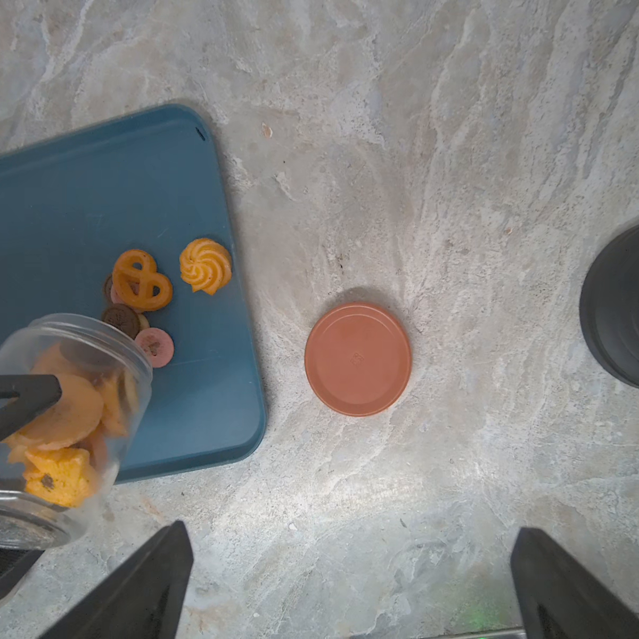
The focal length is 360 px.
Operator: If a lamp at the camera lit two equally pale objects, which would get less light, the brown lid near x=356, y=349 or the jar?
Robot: The brown lid
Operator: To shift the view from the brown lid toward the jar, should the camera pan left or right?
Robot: Left
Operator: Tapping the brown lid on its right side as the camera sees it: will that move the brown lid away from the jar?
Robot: No
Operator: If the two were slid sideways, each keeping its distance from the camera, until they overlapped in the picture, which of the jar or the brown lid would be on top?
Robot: The jar
